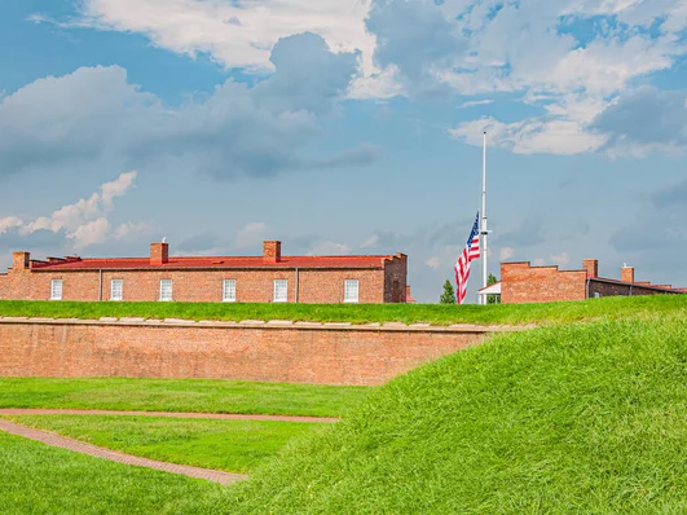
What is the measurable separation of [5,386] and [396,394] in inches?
742

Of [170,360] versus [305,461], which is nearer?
[305,461]

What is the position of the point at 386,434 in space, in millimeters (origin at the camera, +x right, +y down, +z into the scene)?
(459, 1896, 8547)

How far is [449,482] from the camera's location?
731cm

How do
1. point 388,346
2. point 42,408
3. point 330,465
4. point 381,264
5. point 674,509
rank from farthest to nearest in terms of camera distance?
point 381,264, point 388,346, point 42,408, point 330,465, point 674,509

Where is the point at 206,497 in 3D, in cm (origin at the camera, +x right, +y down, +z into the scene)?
(-157, 275, 916)

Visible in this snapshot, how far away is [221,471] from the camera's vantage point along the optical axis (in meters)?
11.0

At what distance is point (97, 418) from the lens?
16575 mm

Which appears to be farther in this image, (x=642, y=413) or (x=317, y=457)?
(x=317, y=457)

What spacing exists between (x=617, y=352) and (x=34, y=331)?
25.9m

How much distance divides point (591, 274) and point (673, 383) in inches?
1127

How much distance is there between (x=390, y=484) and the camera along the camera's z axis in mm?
7614

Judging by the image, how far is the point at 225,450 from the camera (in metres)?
12.2

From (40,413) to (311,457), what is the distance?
11.1m

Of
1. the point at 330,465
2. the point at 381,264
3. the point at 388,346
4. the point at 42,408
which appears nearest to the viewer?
the point at 330,465

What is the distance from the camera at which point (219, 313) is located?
1105 inches

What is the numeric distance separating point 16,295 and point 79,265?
4.07m

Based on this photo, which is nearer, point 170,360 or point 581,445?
point 581,445

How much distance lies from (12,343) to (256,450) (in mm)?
21113

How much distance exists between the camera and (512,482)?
23.2ft

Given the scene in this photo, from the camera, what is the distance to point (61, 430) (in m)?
14.8

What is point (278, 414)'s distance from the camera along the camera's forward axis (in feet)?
58.3

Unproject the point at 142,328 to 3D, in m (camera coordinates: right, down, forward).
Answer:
(-7.17, 2.52, 28.67)
